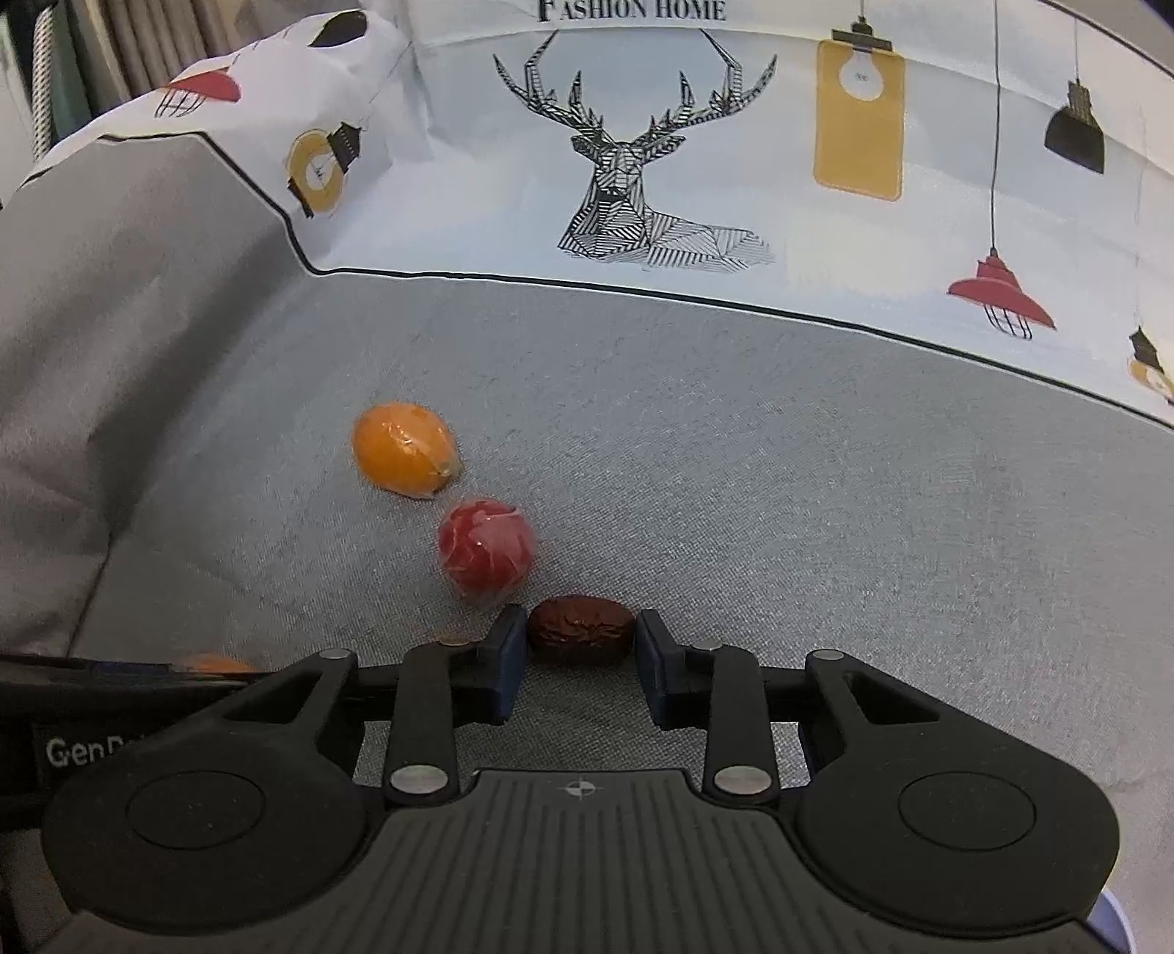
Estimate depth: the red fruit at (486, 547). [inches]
The depth is 6.6in.
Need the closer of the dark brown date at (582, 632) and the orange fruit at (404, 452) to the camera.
The nearer one is the dark brown date.
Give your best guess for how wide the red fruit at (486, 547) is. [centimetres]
That'd be about 3.0cm.
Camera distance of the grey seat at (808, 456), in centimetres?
20.1cm or so.
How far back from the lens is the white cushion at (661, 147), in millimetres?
The depth is 305mm.
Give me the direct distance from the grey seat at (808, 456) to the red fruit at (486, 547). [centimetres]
approx 12.6cm
